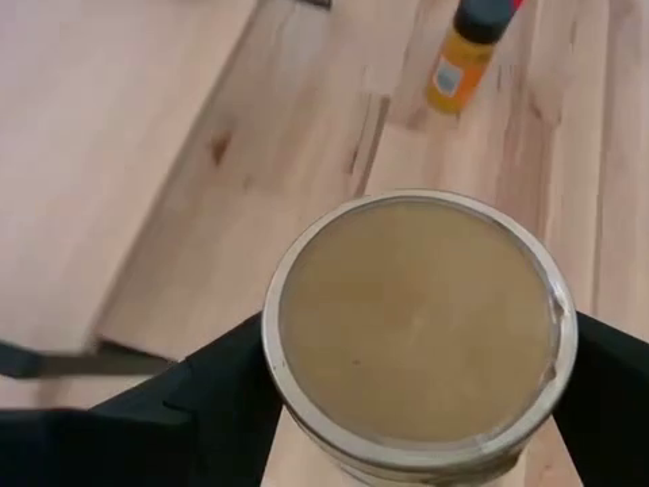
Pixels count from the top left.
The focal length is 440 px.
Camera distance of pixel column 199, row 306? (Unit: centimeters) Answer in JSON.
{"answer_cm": 35.6}
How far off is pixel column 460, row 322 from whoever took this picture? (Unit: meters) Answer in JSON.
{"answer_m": 0.079}
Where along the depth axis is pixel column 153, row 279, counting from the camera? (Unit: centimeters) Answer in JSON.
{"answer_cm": 36.2}
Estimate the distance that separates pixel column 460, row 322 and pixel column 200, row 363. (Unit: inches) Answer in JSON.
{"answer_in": 1.8}
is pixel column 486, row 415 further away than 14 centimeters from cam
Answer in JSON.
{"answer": false}
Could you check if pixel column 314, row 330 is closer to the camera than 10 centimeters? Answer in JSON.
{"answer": true}
